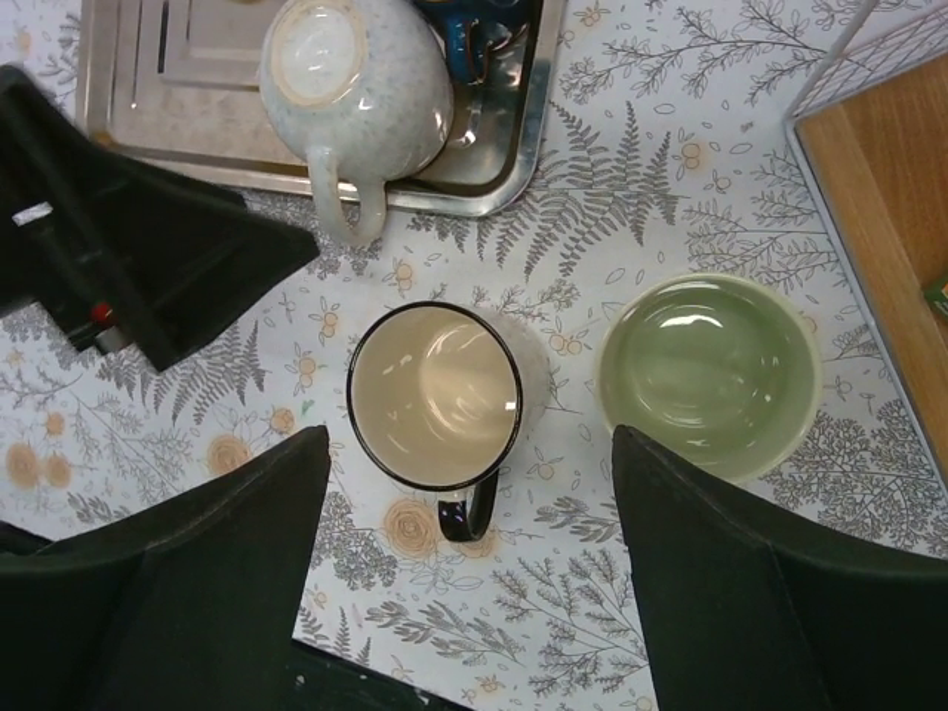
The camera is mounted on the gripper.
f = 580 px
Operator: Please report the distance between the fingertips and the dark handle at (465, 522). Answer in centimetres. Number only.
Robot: 14.9
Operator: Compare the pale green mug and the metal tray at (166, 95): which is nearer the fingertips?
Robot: pale green mug
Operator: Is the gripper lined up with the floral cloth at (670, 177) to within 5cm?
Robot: No
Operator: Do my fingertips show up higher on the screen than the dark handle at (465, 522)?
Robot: Yes
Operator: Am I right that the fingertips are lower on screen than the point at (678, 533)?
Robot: No
